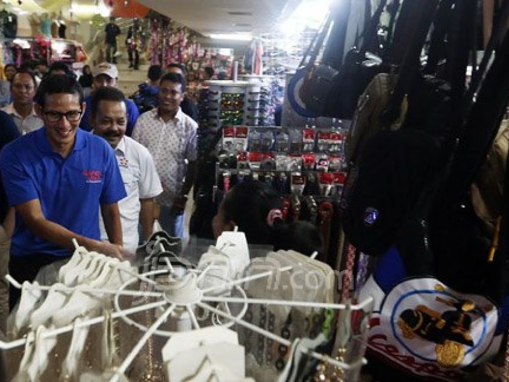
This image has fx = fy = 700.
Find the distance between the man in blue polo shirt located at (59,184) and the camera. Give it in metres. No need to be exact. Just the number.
2.2
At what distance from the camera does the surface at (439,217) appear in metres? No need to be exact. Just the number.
1.5
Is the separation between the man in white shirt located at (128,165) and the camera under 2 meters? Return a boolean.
false
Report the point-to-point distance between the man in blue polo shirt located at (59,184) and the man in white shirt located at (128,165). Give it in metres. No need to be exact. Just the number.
0.4
